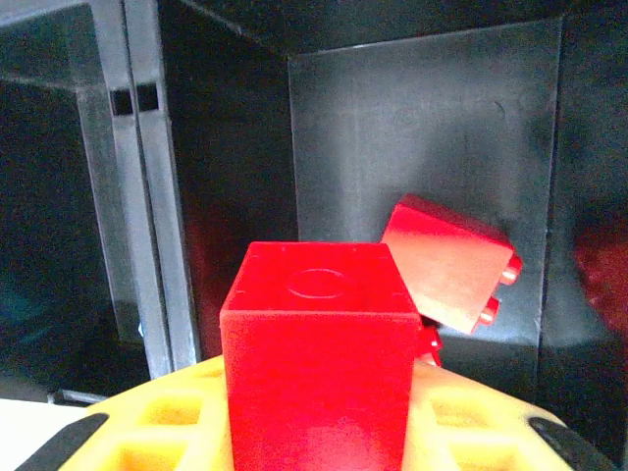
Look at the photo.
The spot at pixel [524, 176] or the divider wall seen at [147, 196]: which one is farther away from the camera?
A. the divider wall seen at [147, 196]
B. the spot at pixel [524, 176]
B. the spot at pixel [524, 176]
Find the real distance, not the image one, between the square red brick seen at [314, 343] and the divider wall seen at [147, 196].
A. 8 inches
B. 3 inches
C. 5 inches
D. 4 inches
B. 3 inches
Distance of the spot at pixel [365, 115] relative to the spot at pixel [276, 287]?
A. 2 inches
B. 4 inches
C. 7 inches
D. 12 inches
B. 4 inches
Does the spot at pixel [391, 262] lie beyond 6.3 inches of the camera?
A. Yes
B. No
B. No
